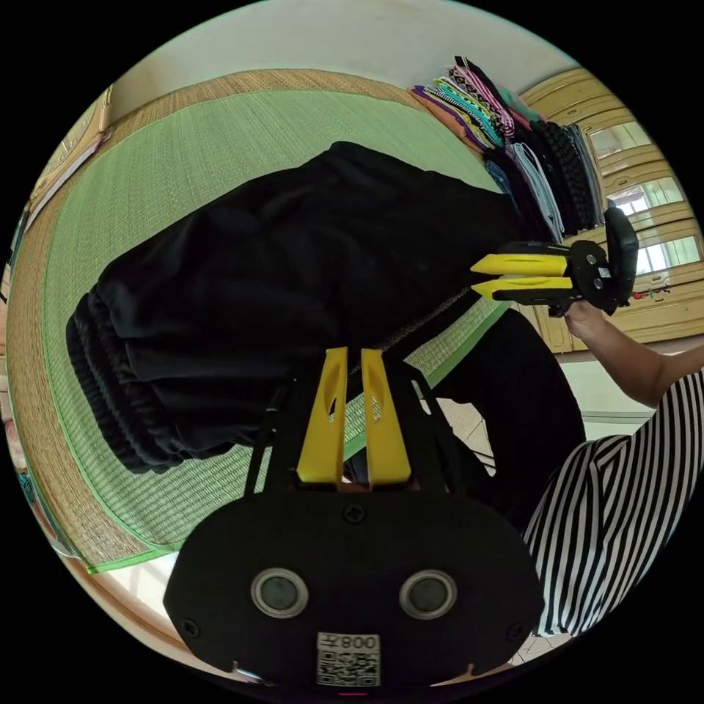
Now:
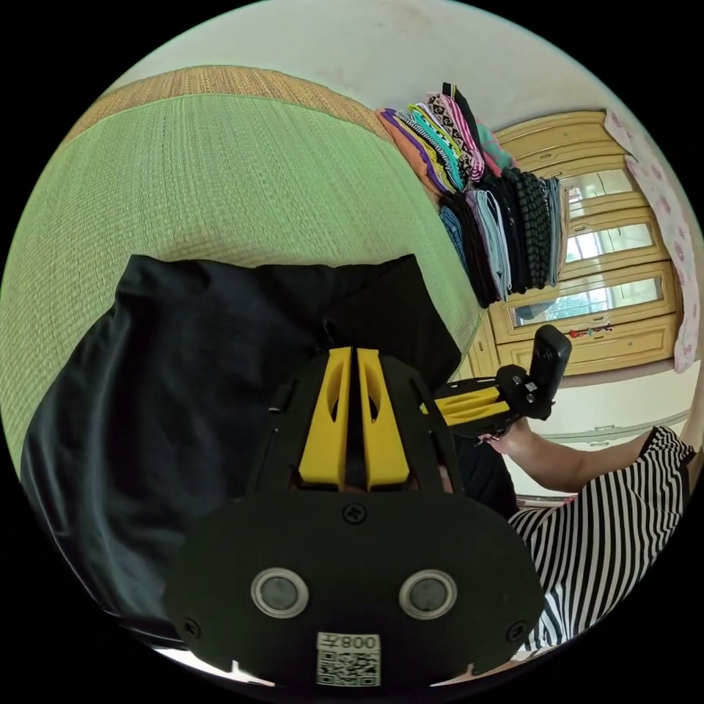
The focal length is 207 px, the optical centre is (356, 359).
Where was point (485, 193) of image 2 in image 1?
[521, 145]
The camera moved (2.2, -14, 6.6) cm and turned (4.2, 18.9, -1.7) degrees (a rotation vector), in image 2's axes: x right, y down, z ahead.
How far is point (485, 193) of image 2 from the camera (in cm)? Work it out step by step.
In image 1: (521, 145)
Lens distortion: too large to triangulate
Depth ≈ 45.1 cm
